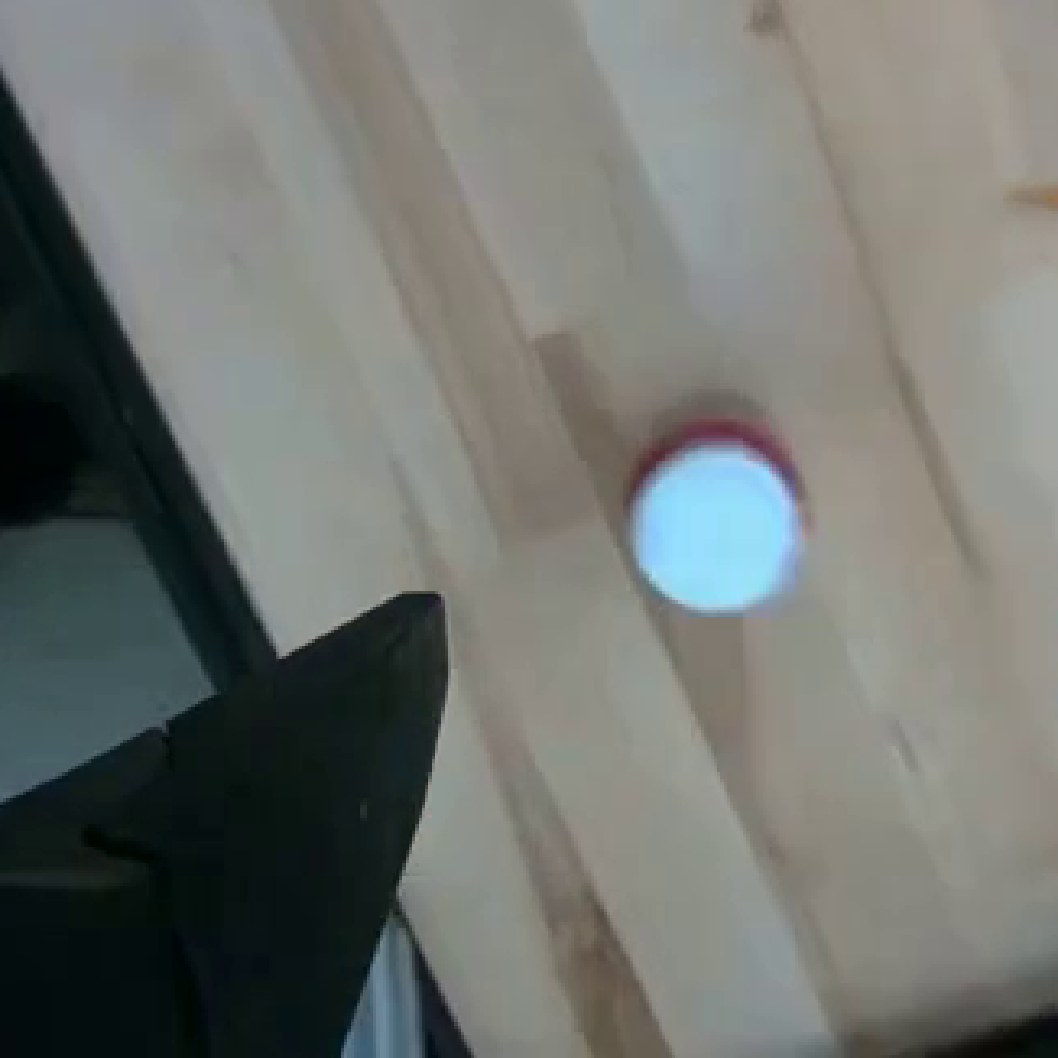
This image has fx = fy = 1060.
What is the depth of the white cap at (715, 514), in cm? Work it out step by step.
True size: about 2.8 cm
Endpoints: (715, 442), (715, 611)
Size in the image = 611 - 442 = 169 px
Depth = focal length * true size / size in the image = 1060 * 2.8 / 169 = 17.6 cm
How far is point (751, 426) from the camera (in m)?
0.268
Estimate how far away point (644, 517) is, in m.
0.171
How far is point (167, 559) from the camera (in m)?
0.277
